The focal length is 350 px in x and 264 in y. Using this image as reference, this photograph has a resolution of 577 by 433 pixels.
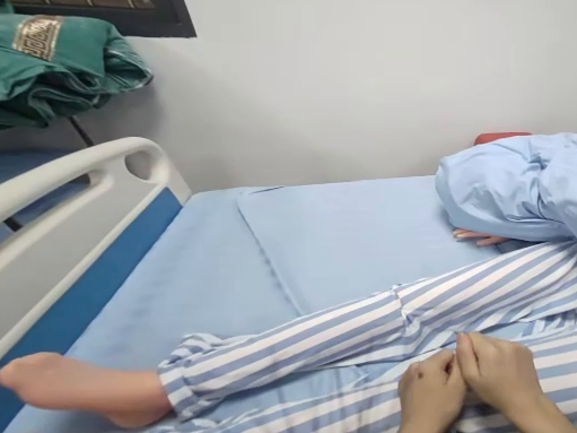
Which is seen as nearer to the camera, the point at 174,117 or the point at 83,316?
the point at 83,316

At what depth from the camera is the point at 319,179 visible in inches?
59.76

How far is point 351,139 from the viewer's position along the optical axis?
1.403 metres

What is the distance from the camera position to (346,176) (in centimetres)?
147.8

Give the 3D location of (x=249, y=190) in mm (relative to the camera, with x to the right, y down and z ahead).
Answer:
(-94, -100, 1134)

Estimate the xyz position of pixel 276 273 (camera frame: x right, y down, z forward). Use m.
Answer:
(-0.015, 0.149, 0.798)

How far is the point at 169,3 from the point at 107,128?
0.588 m

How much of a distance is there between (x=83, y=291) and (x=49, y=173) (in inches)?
10.29

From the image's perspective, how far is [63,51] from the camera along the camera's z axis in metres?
1.152

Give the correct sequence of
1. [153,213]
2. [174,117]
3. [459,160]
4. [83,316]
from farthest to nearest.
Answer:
1. [174,117]
2. [153,213]
3. [83,316]
4. [459,160]

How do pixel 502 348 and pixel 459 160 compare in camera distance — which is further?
pixel 459 160

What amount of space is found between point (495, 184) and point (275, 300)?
19.88 inches

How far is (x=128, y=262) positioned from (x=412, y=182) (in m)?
0.695

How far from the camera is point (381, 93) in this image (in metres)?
1.272

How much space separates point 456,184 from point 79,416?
28.45 inches

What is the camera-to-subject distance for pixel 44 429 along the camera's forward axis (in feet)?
2.108

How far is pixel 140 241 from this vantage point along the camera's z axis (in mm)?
954

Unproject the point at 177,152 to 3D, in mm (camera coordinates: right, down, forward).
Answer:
(-384, -331, 1643)

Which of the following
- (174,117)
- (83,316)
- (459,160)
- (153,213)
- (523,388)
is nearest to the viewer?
(523,388)

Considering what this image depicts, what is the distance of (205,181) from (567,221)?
4.702 ft

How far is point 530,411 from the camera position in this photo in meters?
0.300

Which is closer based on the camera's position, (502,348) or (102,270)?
(502,348)

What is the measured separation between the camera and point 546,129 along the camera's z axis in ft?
4.020
